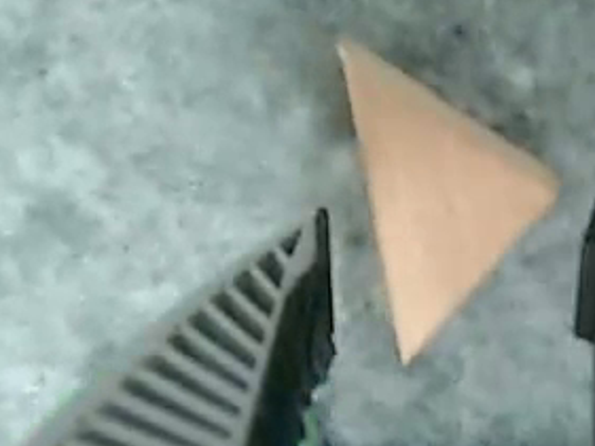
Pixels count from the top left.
[request] In this image, is the spot at pixel (284, 332) over 200 millimetres away from the camera?
[reply] no
[request] So how far away from us is the small plain-wood triangle at (437, 195) in this picture, in millimeters?
[reply] about 120 millimetres
[request] Not the pixel distance, the real one: how far is the spot at pixel (284, 332) from the small plain-wood triangle at (437, 195), in millimeters?
[reply] about 29 millimetres
[request] Which is nearer in depth, the spot at pixel (172, 72) or the spot at pixel (195, 368)?
[reply] the spot at pixel (195, 368)
[request] What's the distance between the spot at pixel (172, 72) and the spot at pixel (96, 142), in millimeters?
[reply] about 15 millimetres
[request] how far apart the spot at pixel (267, 22) and the spot at pixel (51, 11)
I need it in millimeters.
[reply] about 28 millimetres
[request] Depth of the spot at pixel (210, 246) from the viewer, in millimeters?
[reply] about 138 millimetres
[request] how far away is the spot at pixel (51, 11) from the camera in this shot
I need it in millimeters.
[reply] about 126 millimetres
